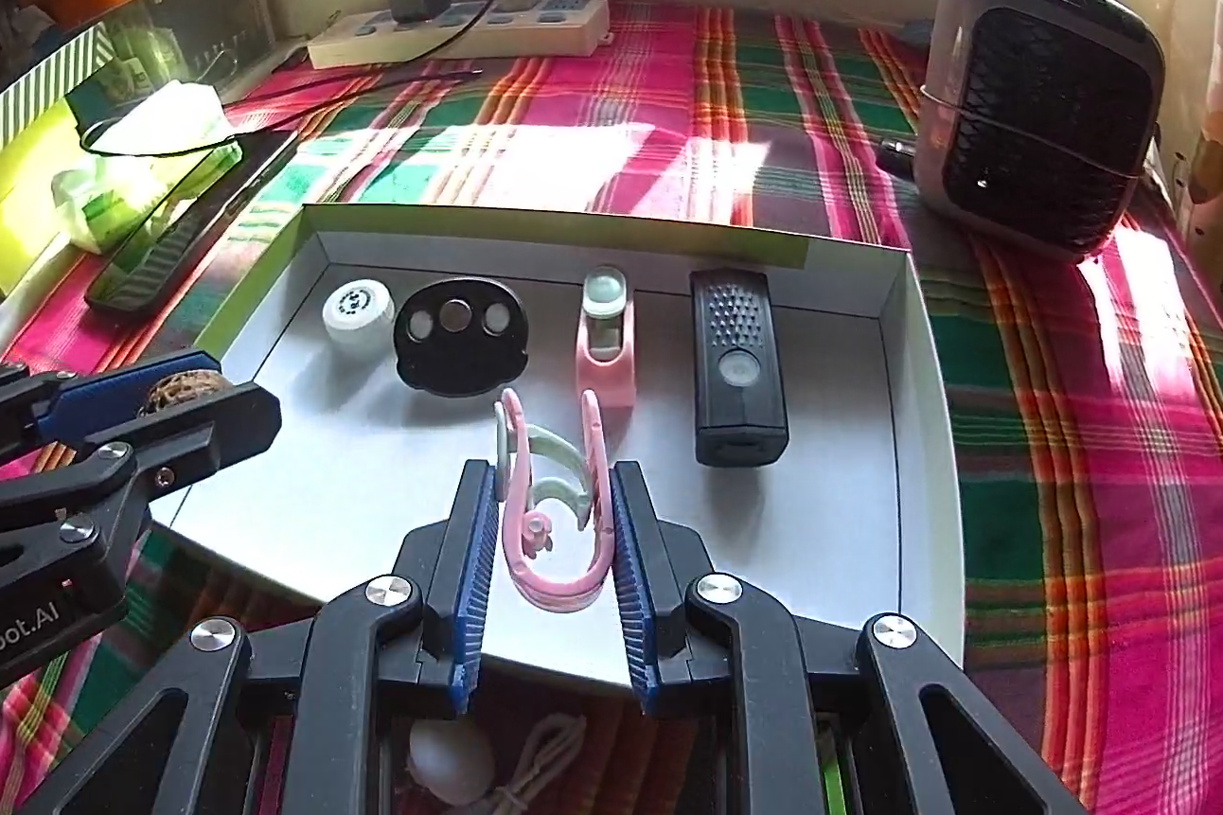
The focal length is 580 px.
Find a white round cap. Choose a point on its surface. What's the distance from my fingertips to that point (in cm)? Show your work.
Where the fingertips would meet: at (549, 493), depth ≈ 12.9 cm
White round cap: at (358, 310), depth ≈ 20.7 cm
Ahead = object depth - fingertip depth = 20.7 - 12.9 = 7.8 cm
Right of the fingertips ≈ -7.0 cm
Down from the fingertips ≈ -4.4 cm
Straight-line distance = sqrt(ahead^2 + right^2 + down^2) = sqrt(7.8^2 + (-7.0)^2 + (-4.4)^2) = 11.4 cm
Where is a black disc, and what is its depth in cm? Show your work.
Position in the image: (462, 334)
Edge pixels: (393, 345), (528, 329)
Size in the image = sqrt((528 - 393)^2 + (345 - 329)^2) = 136 px
Physical size ≈ 4.8 cm
Depth = focal length * physical size / size in the image = 580 * 4.8 / 136 = 20.5 cm
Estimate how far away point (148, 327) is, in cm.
25.1
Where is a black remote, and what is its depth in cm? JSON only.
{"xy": [736, 351], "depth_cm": 17.0}
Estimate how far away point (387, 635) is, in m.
0.072
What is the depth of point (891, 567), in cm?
13.8
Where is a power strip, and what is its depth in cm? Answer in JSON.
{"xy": [551, 30], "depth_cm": 37.8}
